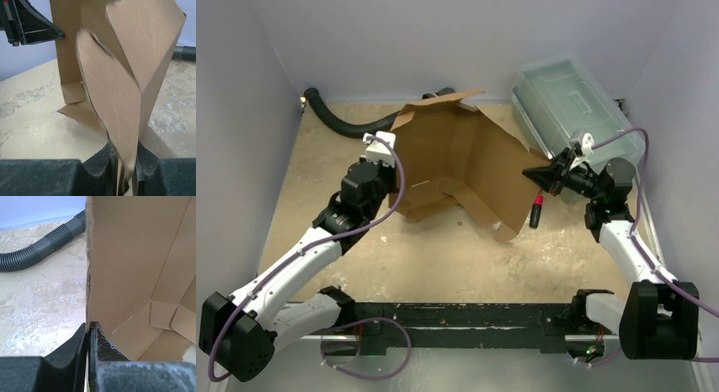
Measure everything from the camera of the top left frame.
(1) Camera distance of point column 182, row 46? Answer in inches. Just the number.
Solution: 21.9
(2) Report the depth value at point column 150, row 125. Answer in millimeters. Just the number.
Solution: 430
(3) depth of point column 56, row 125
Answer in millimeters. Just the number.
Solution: 525
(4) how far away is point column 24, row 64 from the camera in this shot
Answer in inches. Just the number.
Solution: 32.2
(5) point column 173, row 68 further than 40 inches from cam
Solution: No.
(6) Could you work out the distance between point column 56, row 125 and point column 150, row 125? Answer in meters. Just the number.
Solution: 0.265
